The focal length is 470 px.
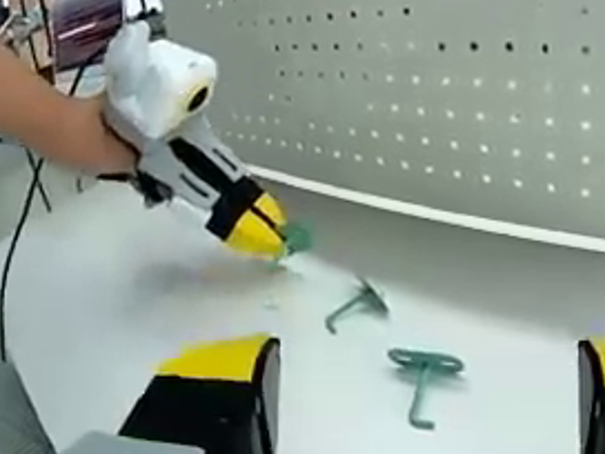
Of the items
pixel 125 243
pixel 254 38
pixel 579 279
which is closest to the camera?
pixel 579 279

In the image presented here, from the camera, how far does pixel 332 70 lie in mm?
388

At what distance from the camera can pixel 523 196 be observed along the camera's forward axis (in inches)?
12.71

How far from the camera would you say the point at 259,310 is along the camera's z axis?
0.361 m

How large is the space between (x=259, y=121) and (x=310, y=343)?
0.275 meters

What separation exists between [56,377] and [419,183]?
35.3 centimetres

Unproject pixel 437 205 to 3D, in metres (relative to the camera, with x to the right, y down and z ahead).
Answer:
(0.114, -0.017, 0.391)

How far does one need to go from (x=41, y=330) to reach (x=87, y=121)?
20.9cm

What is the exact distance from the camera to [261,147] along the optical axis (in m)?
0.533

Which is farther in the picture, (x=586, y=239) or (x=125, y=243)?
(x=125, y=243)

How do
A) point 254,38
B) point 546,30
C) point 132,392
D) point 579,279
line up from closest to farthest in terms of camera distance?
point 546,30 < point 579,279 < point 132,392 < point 254,38

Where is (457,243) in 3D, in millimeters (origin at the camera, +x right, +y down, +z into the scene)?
(122, 15, 363)

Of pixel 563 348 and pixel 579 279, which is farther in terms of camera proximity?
pixel 579 279

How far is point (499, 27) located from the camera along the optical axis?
26.3 centimetres

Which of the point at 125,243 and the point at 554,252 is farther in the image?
the point at 125,243

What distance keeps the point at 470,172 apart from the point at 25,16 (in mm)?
5300

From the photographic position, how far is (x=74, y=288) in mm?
446

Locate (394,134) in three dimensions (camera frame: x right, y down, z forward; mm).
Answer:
(76, -76, 379)

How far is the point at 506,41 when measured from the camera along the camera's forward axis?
0.264 m

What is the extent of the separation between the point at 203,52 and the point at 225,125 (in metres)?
0.093

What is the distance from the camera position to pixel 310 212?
0.466 m

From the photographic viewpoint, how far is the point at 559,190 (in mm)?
298

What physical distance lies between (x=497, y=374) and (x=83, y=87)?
84.1 centimetres
